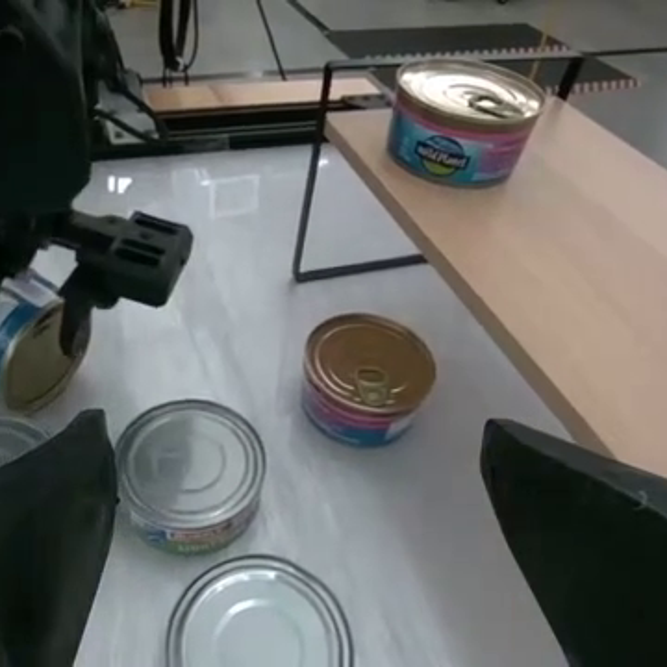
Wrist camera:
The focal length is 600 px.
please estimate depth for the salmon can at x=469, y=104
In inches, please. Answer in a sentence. The camera sees the salmon can at x=469, y=104 at a depth of 13.1 in.
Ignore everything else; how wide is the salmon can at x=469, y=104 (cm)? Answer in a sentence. The true width of the salmon can at x=469, y=104 is 7.6 cm.
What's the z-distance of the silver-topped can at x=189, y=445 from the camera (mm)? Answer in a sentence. The range from the camera to the silver-topped can at x=189, y=445 is 350 mm.
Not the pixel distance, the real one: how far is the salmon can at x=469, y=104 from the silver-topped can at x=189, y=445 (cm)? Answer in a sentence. Between the salmon can at x=469, y=104 and the silver-topped can at x=189, y=445, the distance is 24.9 cm.
